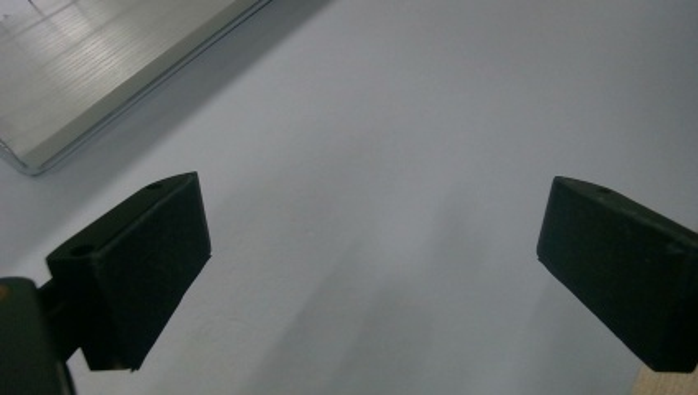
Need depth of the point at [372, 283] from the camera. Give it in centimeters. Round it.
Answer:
14
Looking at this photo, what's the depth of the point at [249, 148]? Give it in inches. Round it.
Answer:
7
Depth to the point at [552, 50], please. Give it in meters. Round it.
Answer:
0.20
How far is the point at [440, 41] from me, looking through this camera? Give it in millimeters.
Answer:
212
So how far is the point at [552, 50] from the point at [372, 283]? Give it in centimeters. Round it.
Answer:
17
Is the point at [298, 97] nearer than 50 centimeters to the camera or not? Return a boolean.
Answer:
true
